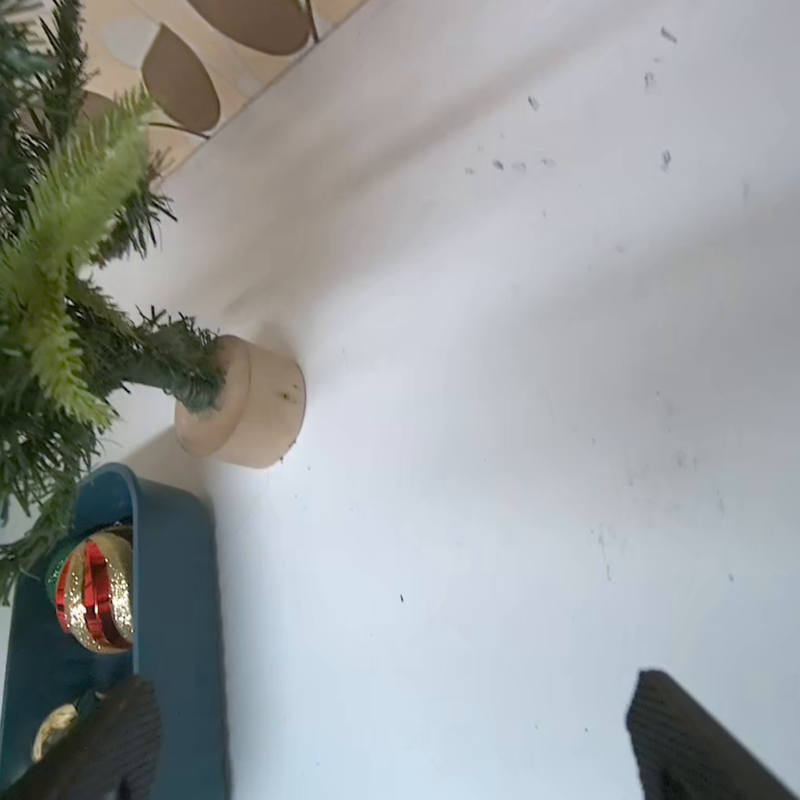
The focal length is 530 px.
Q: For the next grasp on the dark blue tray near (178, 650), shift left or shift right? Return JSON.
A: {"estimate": "left"}
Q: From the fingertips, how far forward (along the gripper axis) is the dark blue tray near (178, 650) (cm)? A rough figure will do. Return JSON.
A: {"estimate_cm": 16}
